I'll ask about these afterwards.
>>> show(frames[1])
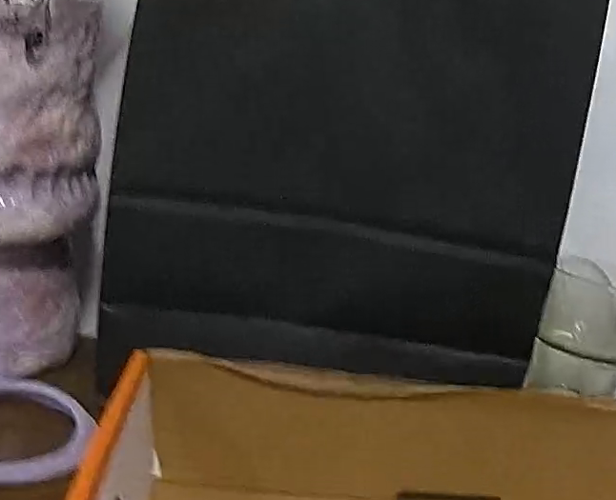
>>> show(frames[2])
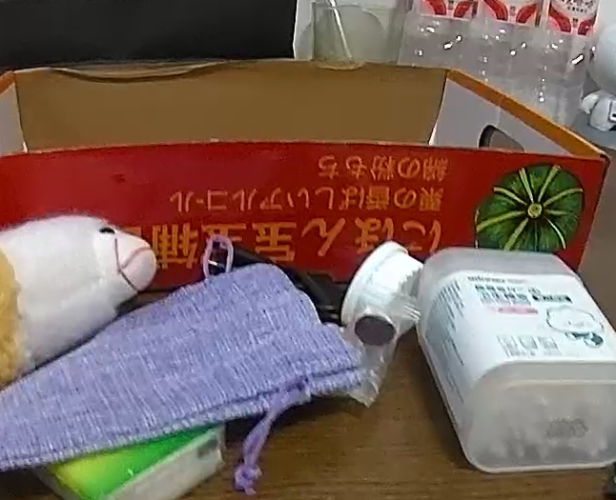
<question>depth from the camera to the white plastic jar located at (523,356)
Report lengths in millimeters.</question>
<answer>210 mm</answer>
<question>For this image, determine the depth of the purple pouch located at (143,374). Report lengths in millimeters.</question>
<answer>217 mm</answer>
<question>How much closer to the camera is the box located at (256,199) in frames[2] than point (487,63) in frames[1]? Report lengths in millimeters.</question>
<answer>59 mm</answer>
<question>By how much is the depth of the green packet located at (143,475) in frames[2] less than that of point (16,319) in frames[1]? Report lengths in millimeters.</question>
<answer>235 mm</answer>
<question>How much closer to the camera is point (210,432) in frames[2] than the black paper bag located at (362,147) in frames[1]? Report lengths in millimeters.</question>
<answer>179 mm</answer>
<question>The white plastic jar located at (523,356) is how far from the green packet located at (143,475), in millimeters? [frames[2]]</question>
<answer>118 mm</answer>
